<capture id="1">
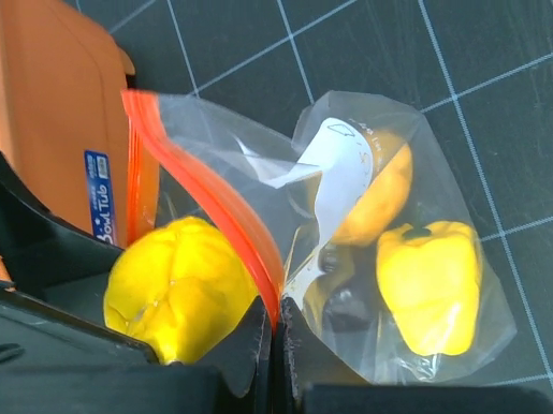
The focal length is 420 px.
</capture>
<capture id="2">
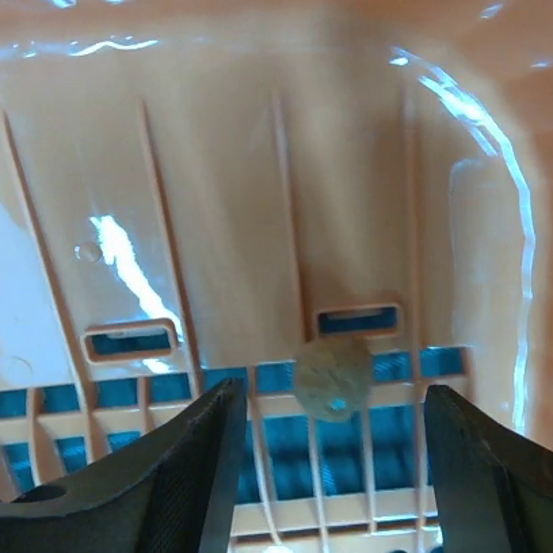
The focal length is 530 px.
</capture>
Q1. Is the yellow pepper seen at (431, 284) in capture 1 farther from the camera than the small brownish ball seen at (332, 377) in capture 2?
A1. Yes.

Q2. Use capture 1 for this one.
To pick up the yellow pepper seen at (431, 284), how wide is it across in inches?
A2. 2.7

